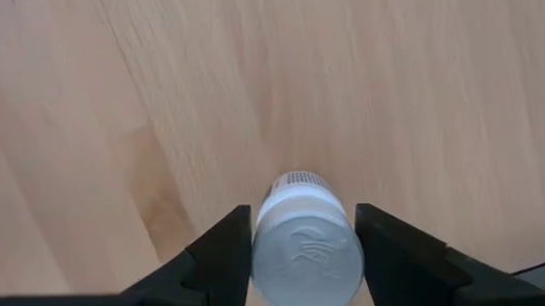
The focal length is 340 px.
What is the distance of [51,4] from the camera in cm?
27.9

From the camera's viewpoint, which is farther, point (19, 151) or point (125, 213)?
point (19, 151)

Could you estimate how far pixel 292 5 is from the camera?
16.3cm

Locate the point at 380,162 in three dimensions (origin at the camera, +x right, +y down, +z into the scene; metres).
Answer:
(0.054, 0.005, 0.170)

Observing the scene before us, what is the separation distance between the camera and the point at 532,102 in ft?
0.550

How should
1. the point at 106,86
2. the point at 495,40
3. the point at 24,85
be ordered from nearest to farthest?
the point at 495,40, the point at 106,86, the point at 24,85

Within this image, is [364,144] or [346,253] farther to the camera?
[364,144]

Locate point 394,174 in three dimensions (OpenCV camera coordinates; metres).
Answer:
(0.062, 0.011, 0.172)

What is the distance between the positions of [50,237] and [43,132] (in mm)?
89

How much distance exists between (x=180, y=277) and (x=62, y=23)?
29.4 centimetres

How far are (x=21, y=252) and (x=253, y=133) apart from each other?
0.256m

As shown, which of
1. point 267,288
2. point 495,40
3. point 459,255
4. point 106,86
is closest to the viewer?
point 459,255

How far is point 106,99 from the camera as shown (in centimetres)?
25.7

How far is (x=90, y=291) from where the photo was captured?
0.875ft

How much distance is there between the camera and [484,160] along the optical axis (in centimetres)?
17.1

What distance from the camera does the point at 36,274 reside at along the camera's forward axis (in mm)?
286

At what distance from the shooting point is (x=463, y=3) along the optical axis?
0.160 metres

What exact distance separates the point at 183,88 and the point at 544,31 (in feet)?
0.629

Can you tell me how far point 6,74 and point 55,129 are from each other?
0.064 meters

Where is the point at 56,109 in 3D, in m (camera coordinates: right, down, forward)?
(-0.182, -0.036, 0.285)

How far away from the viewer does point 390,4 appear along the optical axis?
16.1 centimetres

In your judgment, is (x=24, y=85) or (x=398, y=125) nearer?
(x=398, y=125)

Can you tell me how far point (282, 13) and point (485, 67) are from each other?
102mm
